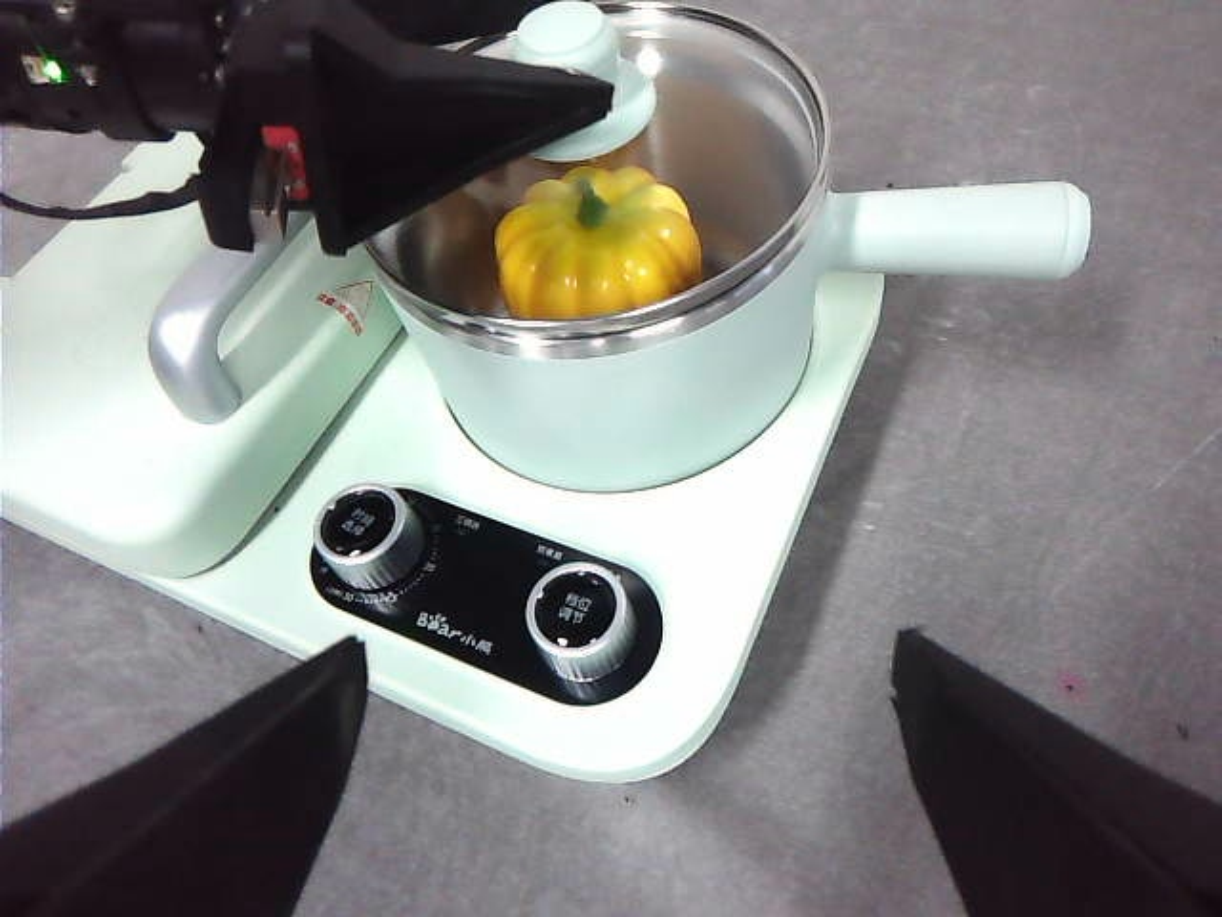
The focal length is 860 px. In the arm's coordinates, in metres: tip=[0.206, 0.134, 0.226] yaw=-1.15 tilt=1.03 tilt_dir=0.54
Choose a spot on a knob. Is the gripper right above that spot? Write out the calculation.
Knob: pixel (573, 39)
Going straight down, the gripper lands: below the picture
Error right in the picture ≈ -0.019 m
Error up in the picture ≈ 0.193 m
Picture right, in the arm's axes = (cos(yaw), sin(yaw)) = (cos(-1.15), sin(-1.15)) = (0.408, -0.913)
Picture up, in the arm's axes = (-sin(yaw), cos(yaw)) = (0.913, 0.408)
Move = error right × picture right + error up × picture up = -0.019 × (0.408, -0.913) + 0.193 × (0.913, 0.408) = (0.168, 0.096) m
Target = tip + move = (0.206, 0.134) + (0.168, 0.096) = (0.374, 0.230) m
Length of the move = √(0.168² + 0.096²) = 0.193 m
Lined up (within 0.02 m)? 0.193 ≥ 0.02, so no
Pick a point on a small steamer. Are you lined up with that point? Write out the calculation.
Small steamer: pixel (650, 402)
Going straight down, the gripper lands: below the picture
Error right in the picture ≈ -0.011 m
Error up in the picture ≈ 0.127 m
Picture right, in the arm's axes = (cos(yaw), sin(yaw)) = (cos(-1.15), sin(-1.15)) = (0.408, -0.913)
Picture up, in the arm's axes = (-sin(yaw), cos(yaw)) = (0.913, 0.408)
Move = error right × picture right + error up × picture up = -0.011 × (0.408, -0.913) + 0.127 × (0.913, 0.408) = (0.111, 0.062) m
Target = tip + move = (0.206, 0.134) + (0.111, 0.062) = (0.317, 0.196) m
Length of the move = √(0.111² + 0.062²) = 0.127 m
Lined up (within 0.02 m)? 0.127 ≥ 0.02, so no
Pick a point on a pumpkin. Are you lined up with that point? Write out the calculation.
Pumpkin: pixel (596, 239)
Going straight down, the gripper lands: below the picture
Error right in the picture ≈ -0.029 m
Error up in the picture ≈ 0.204 m
Picture right, in the arm's axes = (cos(yaw), sin(yaw)) = (cos(-1.15), sin(-1.15)) = (0.408, -0.913)
Picture up, in the arm's axes = (-sin(yaw), cos(yaw)) = (0.913, 0.408)
Move = error right × picture right + error up × picture up = -0.029 × (0.408, -0.913) + 0.204 × (0.913, 0.408) = (0.174, 0.110) m
Target = tip + move = (0.206, 0.134) + (0.174, 0.110) = (0.380, 0.244) m
Length of the move = √(0.174² + 0.110²) = 0.206 m
Lined up (within 0.02 m)? 0.206 ≥ 0.02, so no
